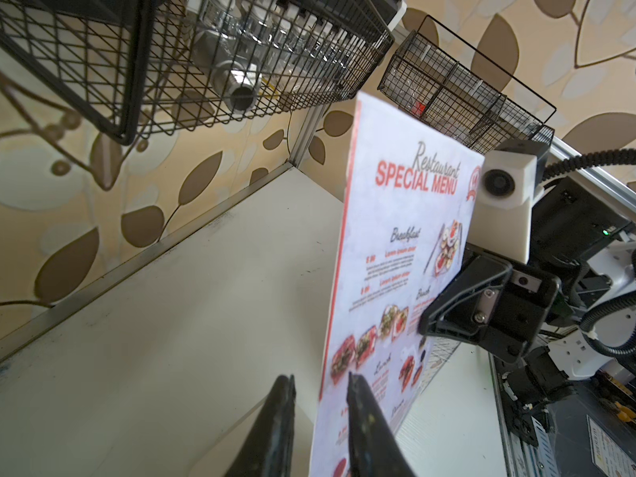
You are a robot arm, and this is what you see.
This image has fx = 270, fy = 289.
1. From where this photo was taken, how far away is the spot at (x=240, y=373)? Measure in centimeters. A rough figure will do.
about 38cm
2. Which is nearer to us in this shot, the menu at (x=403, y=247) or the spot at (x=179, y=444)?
the menu at (x=403, y=247)
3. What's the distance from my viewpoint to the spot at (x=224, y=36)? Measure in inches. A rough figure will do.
about 7in
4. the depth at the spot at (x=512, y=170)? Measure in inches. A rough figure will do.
about 7in
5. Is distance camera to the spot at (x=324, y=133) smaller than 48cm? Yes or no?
no
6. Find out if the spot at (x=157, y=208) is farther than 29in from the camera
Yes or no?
no
